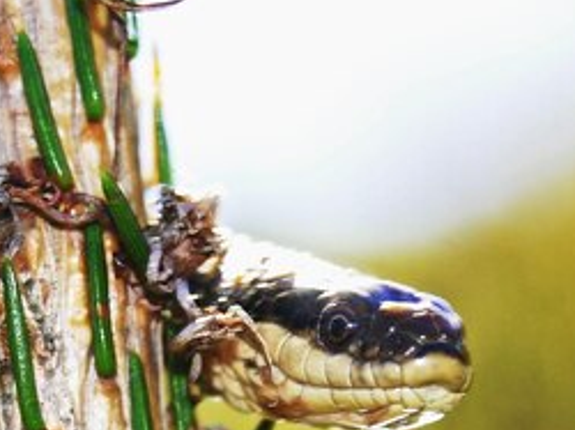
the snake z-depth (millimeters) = 172
